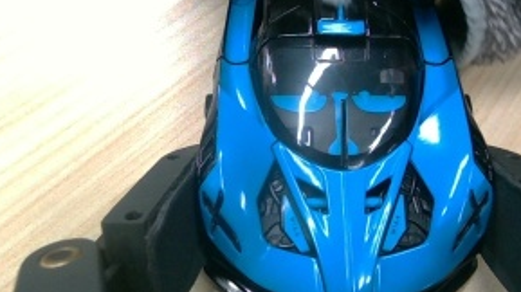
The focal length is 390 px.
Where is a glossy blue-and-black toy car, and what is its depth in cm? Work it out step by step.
Position in the image: (345, 166)
Edge pixels: (204, 133), (491, 178)
Size in pixels = √((491 − 204)² + (178 − 133)²) = 291 px
Actual size ≈ 6.1 cm
Depth = focal length × actual size ÷ size in pixels = 390 × 6.1 ÷ 291 = 8.2 cm
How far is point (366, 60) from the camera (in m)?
0.088
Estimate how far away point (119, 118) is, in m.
0.122
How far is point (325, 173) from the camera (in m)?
0.080
